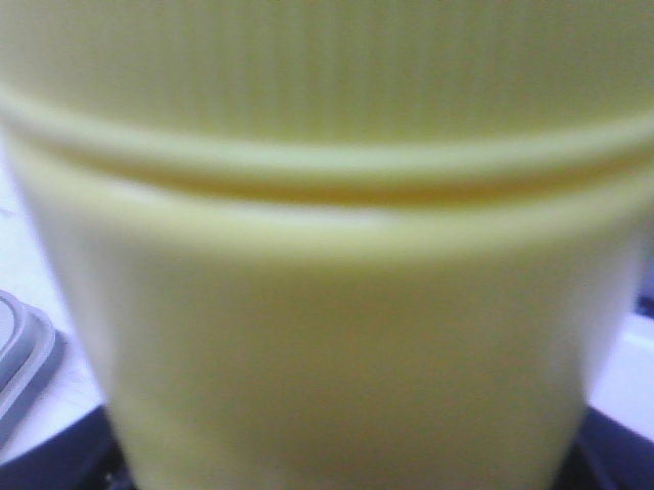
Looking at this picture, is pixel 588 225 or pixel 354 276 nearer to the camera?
pixel 354 276

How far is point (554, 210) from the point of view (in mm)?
151

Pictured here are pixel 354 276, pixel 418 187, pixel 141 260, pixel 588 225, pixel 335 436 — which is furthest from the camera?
pixel 588 225

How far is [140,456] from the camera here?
6.8cm

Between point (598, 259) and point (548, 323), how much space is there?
118 mm

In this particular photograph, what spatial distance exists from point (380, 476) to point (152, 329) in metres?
0.04

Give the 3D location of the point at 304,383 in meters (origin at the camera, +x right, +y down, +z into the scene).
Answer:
(-0.003, 0.021, 0.070)

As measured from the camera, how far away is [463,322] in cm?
8.5

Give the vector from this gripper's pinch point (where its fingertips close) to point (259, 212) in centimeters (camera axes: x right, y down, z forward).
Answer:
(-1.8, -3.7, 0.1)

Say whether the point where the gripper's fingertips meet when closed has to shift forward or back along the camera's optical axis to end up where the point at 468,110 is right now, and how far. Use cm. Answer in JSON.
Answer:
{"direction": "forward", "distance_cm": 2.5}

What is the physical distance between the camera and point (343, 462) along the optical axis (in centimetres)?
6.4

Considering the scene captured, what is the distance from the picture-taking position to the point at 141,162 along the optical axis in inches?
5.40

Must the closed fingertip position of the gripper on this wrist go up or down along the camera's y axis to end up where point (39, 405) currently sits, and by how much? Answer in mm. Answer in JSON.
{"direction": "down", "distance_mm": 51}

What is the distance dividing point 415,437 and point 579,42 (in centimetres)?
11.8

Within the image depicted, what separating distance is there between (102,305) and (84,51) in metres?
0.07

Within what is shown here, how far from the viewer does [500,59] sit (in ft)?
0.45

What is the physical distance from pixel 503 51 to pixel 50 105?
5.01 inches

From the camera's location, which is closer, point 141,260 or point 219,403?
point 219,403

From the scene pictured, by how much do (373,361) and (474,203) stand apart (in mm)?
75

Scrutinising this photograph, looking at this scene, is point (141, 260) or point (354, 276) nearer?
point (354, 276)

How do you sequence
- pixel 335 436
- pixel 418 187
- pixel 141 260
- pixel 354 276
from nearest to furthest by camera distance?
pixel 335 436
pixel 354 276
pixel 141 260
pixel 418 187

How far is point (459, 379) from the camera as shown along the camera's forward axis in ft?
0.26

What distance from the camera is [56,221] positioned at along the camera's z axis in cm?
16.9

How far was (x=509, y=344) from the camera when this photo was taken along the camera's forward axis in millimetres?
86

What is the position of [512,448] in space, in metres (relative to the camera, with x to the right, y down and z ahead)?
(0.026, 0.029, 0.069)

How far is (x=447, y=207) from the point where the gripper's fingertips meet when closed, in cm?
5.0

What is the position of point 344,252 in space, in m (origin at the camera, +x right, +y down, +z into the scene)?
(0.004, 0.004, 0.093)
